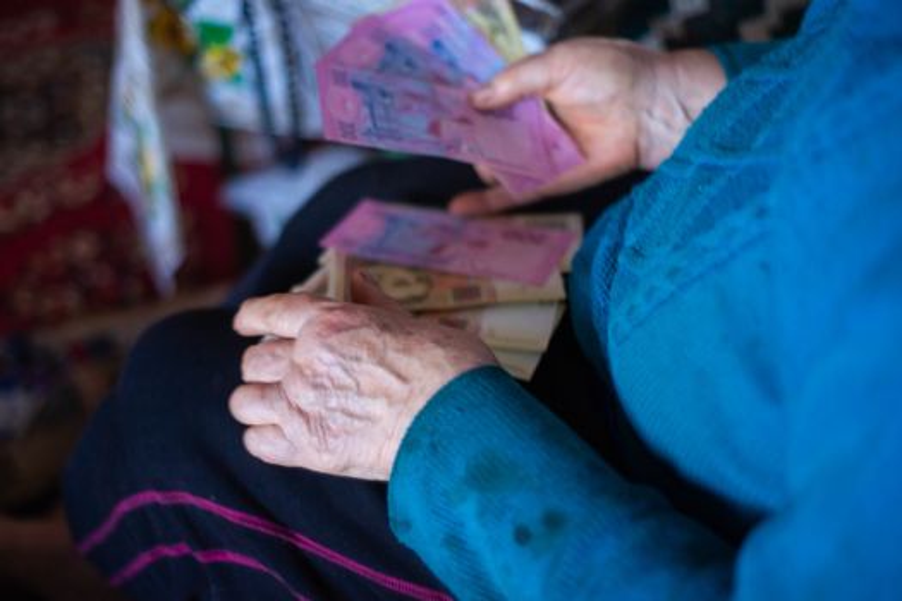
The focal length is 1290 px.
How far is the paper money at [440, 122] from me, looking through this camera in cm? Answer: 69.2
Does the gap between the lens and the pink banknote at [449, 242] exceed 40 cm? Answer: Yep.
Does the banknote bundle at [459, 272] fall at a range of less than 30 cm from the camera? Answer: Nope.
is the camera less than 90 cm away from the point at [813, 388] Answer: Yep.
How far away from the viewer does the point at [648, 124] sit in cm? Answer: 70.3
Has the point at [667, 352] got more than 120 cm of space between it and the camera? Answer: Nope.
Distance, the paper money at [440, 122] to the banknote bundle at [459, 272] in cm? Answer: 8.1
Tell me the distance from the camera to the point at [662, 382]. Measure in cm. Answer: 52.1
